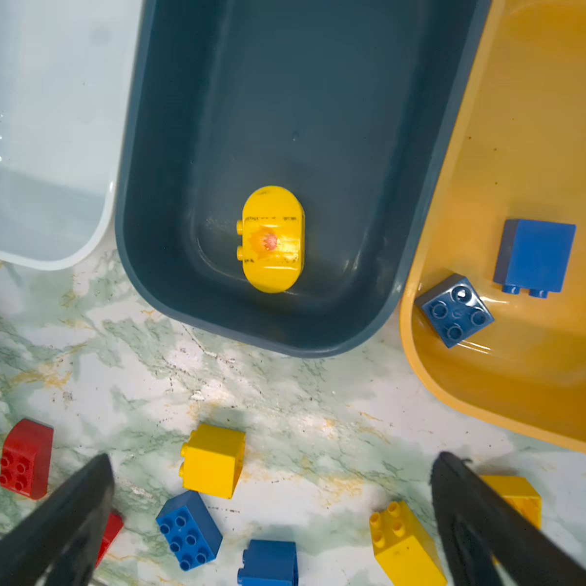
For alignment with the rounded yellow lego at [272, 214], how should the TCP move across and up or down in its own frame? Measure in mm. Move 5 mm to the right and 33 mm up.
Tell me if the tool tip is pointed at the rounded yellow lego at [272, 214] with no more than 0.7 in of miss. no
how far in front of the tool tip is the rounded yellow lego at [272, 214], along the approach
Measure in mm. Close to 142 mm.
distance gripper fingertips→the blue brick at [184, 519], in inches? Estimated at 8.4 in.
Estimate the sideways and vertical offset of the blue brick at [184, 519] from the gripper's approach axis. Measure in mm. Aligning the claw with the blue brick at [184, 519] in the end effector's frame takes 65 mm to the left and 183 mm down.
